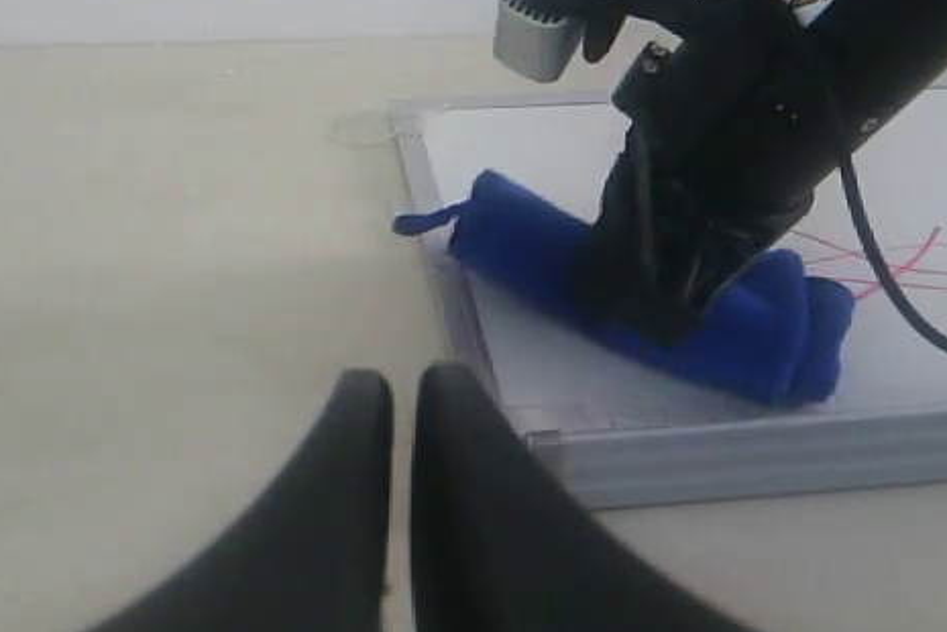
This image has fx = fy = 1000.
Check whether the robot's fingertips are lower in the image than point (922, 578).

No.

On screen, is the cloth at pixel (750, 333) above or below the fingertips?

The cloth at pixel (750, 333) appears above the fingertips in the picture.

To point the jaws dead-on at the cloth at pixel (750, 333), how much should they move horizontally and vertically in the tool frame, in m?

Shift 0.127m to the right and 0.101m down.

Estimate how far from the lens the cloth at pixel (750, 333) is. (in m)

0.378m, roughly.

